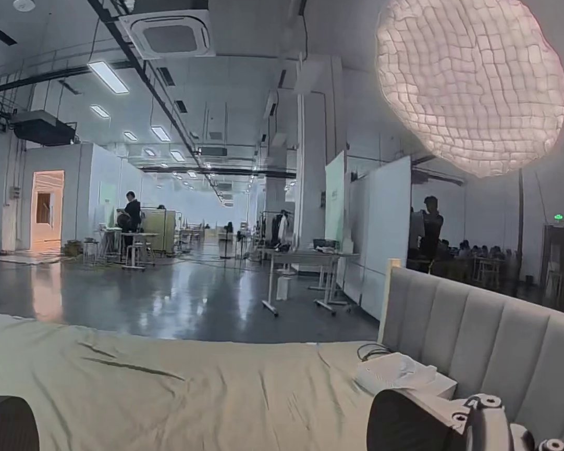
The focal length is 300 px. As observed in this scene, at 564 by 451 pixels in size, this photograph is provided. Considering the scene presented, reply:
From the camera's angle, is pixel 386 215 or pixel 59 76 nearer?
pixel 386 215

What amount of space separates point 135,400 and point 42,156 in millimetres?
8118

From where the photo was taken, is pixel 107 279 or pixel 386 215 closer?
pixel 386 215

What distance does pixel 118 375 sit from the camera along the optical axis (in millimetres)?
725

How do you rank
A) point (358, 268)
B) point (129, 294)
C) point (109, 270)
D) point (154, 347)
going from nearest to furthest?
point (154, 347)
point (129, 294)
point (358, 268)
point (109, 270)

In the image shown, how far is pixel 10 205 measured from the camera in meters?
5.258

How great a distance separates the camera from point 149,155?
7222 millimetres

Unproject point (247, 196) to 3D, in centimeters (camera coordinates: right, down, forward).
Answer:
(-83.6, -74.0, 741.7)

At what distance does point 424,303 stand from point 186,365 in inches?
35.18

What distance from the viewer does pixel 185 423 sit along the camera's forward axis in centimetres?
57.6

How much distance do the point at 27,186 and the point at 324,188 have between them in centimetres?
745.7

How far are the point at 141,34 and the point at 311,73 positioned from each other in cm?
284.5

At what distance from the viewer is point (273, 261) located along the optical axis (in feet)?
11.322

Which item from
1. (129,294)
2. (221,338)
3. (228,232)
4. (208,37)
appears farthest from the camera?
(228,232)

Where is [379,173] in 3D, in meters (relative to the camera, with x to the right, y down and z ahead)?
(1.231, -0.643, 3.611)

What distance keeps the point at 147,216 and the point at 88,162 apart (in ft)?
6.836

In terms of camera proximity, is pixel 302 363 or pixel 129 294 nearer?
pixel 302 363

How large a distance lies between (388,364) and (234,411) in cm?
54.7

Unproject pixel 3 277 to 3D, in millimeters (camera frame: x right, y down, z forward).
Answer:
(-4362, 760, 3202)

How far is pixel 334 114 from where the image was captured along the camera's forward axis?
6559mm

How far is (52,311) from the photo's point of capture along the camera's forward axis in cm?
237.6

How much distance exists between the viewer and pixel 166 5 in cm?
260.2

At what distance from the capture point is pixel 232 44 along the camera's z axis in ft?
19.035
